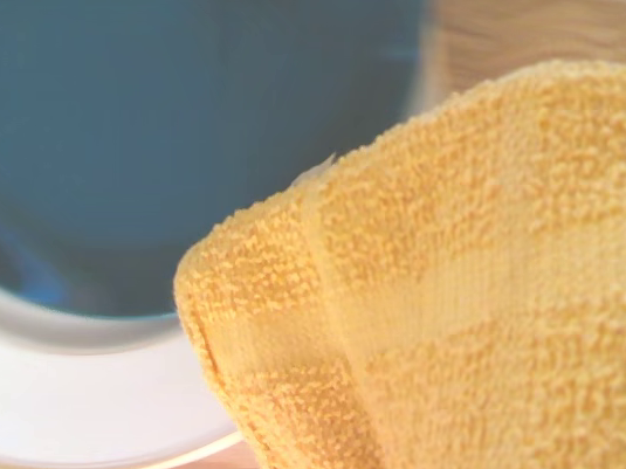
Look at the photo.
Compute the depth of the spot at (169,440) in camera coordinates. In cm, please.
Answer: 27.9 cm from the camera.
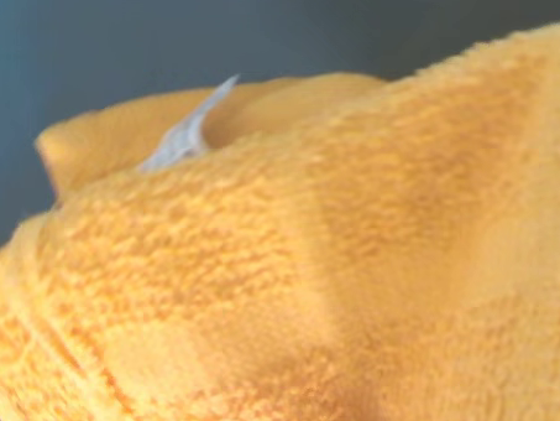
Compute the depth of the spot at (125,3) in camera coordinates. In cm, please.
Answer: 19.9 cm from the camera.
